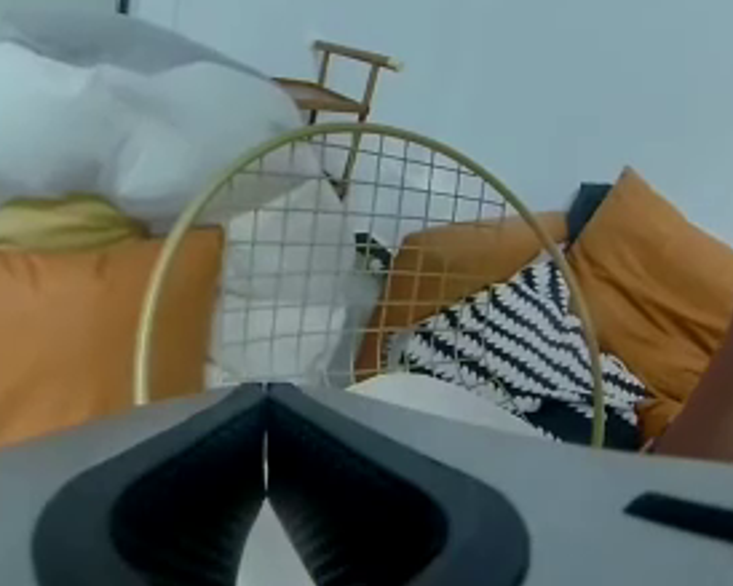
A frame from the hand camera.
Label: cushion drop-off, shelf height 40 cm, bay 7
Tell me which of the big white pillow near (22, 137) and the spot at (359, 298) is more distant from the lens.
Answer: spot at (359, 298)
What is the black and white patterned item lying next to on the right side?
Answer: It is lying next to an orange cushion.
How much depth separates the orange cushion near (33, 325) from the spot at (621, 119), in cm? Roughly is fine. Just the number.
Answer: 74
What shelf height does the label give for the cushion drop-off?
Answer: 40 cm
What's the depth to the spot at (156, 148), in cm? Roughly is fine. Just the number.
Answer: 38
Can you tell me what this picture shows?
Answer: A gripper is in front of a round gold-rimmed wire grid, with orange, white and patterned cushions and a small wooden piece of furniture behind it against a pale wall.
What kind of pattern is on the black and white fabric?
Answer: Zigzag-edged stripes
How much further from the lens than the spot at (46, 183) is the spot at (595, 97), in cm? Roughly is fine. Just the number.
Answer: 79
